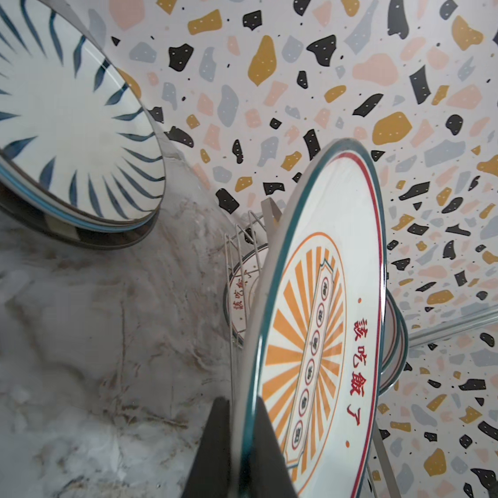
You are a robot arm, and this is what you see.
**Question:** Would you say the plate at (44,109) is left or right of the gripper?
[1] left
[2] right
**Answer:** 1

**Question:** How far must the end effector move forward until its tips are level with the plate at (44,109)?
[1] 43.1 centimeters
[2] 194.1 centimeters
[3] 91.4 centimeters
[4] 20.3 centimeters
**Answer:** 4

